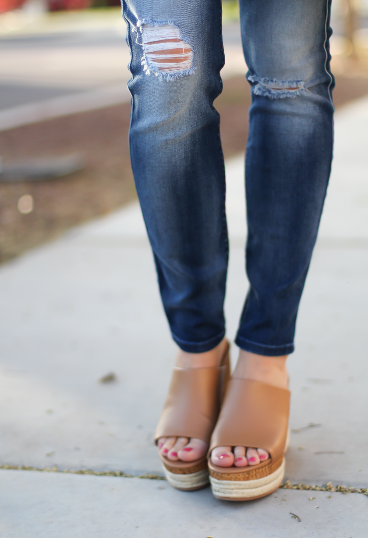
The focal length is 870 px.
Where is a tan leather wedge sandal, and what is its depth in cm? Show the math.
Location: (192, 417)
Endpoints: (177, 488), (227, 342)
Span in the image = √((227 - 177)² + (488 - 342)²) = 154 px
Physical span ≈ 20.0 cm
Depth = focal length × physical span / span in the image = 870 × 20.0 / 154 = 113.0 cm
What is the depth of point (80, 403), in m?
1.299
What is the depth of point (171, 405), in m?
1.143
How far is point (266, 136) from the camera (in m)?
1.109
